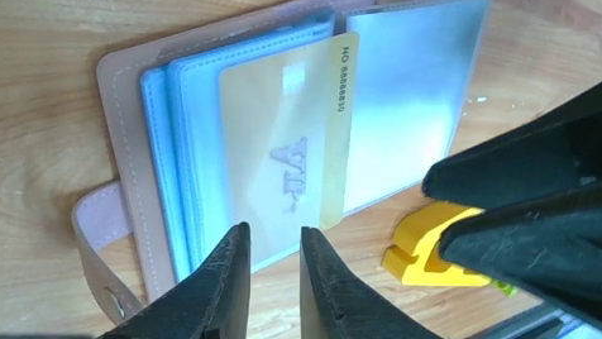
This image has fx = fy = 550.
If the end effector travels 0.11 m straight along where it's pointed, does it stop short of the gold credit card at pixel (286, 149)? no
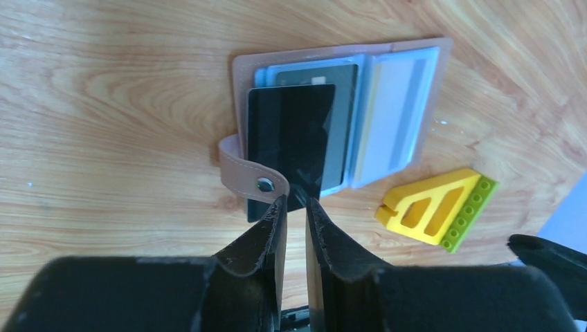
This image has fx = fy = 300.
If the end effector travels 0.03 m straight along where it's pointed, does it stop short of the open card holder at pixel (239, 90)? yes
